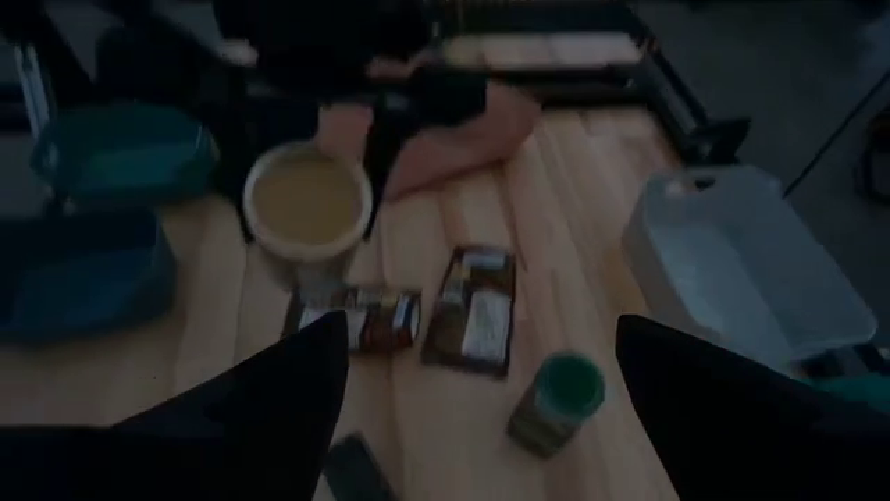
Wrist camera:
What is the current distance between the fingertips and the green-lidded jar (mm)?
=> 204
